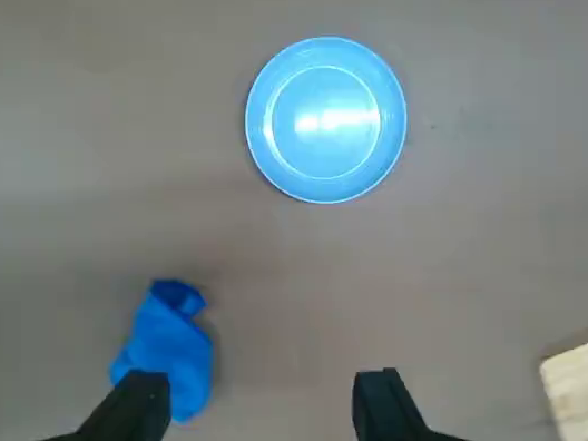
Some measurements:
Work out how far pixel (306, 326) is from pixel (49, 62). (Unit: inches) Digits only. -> 18.6
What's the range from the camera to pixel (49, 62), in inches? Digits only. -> 21.0
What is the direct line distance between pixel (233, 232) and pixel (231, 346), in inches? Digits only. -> 6.5
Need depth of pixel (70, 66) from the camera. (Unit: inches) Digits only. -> 21.1
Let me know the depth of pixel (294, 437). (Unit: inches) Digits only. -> 24.7
